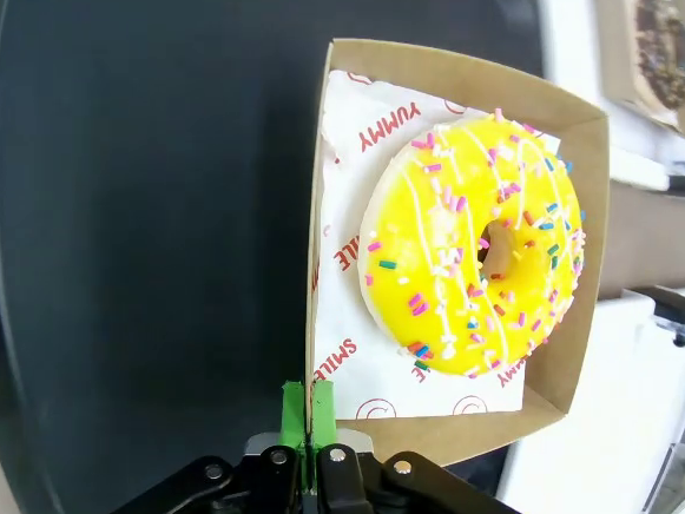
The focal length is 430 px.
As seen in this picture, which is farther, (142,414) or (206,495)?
(142,414)

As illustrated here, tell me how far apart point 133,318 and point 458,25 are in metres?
0.184

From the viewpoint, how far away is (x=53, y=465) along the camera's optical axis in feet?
0.532

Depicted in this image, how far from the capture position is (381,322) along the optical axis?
147mm

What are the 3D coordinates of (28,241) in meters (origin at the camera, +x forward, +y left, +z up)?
(0.146, 0.130, 0.008)

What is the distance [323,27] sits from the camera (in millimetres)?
157

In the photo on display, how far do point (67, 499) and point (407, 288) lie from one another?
0.663 ft

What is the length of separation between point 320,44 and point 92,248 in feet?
0.396

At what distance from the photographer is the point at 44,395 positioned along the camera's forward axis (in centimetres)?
15.6

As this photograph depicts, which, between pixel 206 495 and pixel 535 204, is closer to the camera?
pixel 206 495

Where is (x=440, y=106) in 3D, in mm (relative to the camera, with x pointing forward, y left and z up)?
(147, -35, 55)

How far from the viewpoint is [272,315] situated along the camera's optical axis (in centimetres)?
17.0

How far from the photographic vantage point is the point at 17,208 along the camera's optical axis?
0.143 metres

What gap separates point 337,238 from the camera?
0.149 metres

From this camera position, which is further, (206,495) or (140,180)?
(140,180)

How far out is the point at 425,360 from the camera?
15.1 cm
